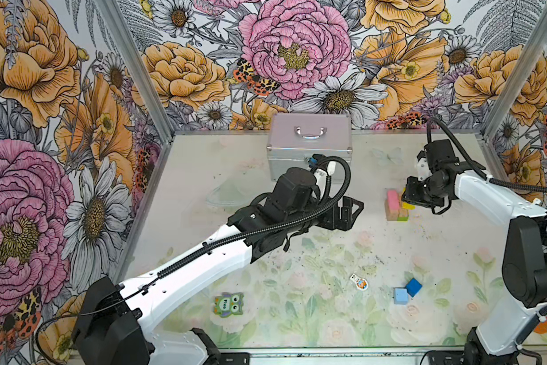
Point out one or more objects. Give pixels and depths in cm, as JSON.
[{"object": "dark blue wood cube", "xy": [413, 287], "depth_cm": 86.1}, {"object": "small orange white toy", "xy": [362, 283], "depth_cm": 86.9}]
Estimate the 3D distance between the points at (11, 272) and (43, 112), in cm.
31.6
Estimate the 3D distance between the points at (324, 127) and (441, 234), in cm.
46.3
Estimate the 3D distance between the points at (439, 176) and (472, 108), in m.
0.625
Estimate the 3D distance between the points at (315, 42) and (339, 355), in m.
0.844
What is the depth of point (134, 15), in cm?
93.7
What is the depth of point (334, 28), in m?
0.978
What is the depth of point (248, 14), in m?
0.942
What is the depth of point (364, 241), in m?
0.963
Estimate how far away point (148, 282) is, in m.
0.446
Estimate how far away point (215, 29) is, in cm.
97.1
